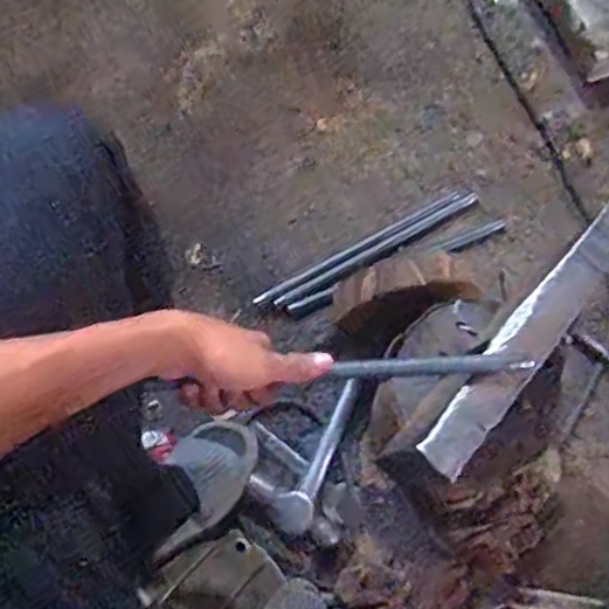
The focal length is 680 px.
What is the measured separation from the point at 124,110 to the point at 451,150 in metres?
0.498

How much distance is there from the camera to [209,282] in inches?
38.62

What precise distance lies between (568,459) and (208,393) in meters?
0.617

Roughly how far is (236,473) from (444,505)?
10.81 inches

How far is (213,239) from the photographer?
39.56 inches

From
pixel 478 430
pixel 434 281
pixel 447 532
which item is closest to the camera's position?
pixel 478 430

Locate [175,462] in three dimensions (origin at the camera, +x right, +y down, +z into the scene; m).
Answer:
(-0.161, 0.197, 0.853)

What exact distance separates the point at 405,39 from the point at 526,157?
0.931ft

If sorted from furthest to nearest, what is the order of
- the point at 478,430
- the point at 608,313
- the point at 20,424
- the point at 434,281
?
the point at 608,313
the point at 434,281
the point at 478,430
the point at 20,424

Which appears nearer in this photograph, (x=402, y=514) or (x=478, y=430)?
(x=478, y=430)

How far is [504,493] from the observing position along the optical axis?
0.878 m

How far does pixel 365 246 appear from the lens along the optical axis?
0.983m

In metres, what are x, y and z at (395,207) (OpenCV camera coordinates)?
(0.134, -0.143, 1.010)

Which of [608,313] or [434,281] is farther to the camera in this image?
[608,313]

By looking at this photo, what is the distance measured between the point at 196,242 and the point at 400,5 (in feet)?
1.738

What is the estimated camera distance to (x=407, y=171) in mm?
1034

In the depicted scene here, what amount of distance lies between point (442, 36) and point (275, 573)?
0.850 metres

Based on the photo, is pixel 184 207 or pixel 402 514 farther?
pixel 184 207

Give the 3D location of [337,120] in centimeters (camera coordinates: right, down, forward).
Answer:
(5.1, -28.6, 107.0)

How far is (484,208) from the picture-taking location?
1.010 metres

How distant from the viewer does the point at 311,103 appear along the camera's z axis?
42.49 inches

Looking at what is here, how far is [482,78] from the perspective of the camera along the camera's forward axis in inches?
42.59

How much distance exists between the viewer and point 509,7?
43.11 inches
